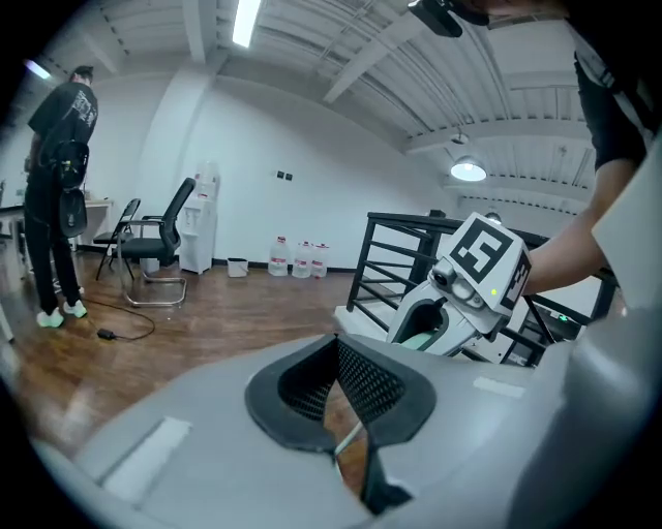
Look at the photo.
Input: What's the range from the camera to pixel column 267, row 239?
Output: about 198.6 cm
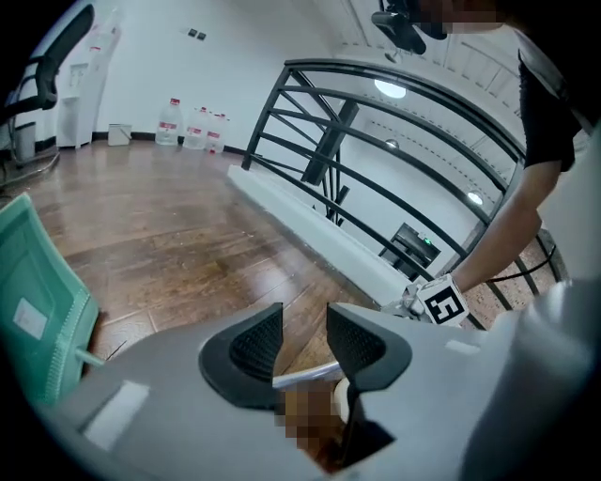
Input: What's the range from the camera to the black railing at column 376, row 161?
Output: about 409.7 cm
